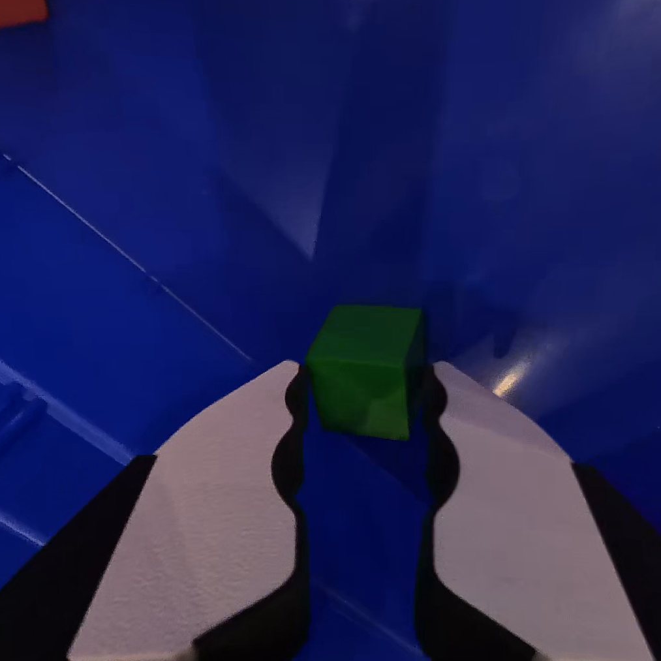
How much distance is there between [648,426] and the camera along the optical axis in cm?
13.7

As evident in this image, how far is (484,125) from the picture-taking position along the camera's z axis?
0.369ft

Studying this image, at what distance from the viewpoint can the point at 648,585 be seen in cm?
6.5

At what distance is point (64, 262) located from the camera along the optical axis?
15.1 centimetres

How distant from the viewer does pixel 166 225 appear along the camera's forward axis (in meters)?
0.153

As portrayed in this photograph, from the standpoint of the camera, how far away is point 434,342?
0.145m

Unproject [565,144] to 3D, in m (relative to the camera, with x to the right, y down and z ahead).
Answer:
(0.048, -0.036, 0.109)

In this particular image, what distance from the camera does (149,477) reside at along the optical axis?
8.9 centimetres

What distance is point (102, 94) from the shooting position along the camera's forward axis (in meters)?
0.138

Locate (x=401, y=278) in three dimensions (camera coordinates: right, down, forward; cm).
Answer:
(1.9, -1.2, 13.8)

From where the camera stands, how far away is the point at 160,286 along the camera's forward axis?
165mm

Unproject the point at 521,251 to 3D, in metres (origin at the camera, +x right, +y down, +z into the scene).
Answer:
(0.045, -0.017, 0.123)
